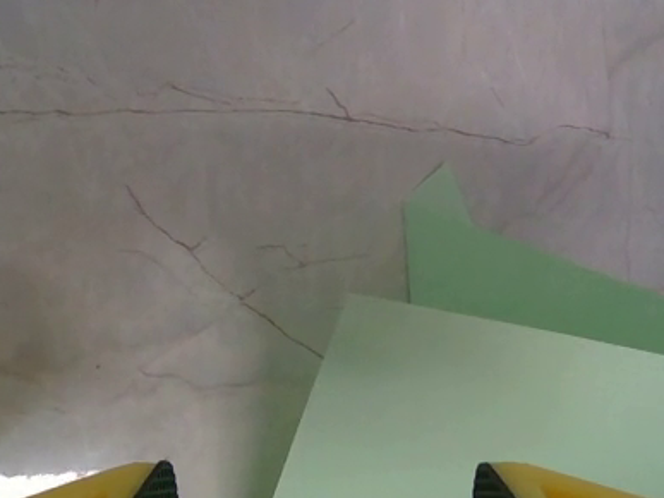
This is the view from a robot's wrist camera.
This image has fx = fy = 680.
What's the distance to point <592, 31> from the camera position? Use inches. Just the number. 7
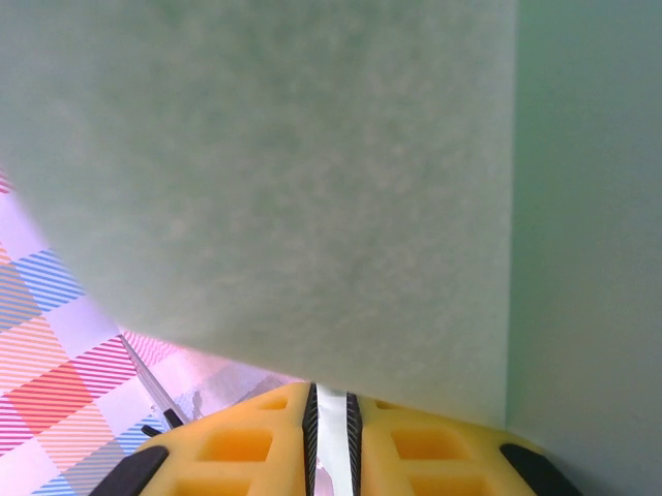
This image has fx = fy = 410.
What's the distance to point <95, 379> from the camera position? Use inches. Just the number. 25
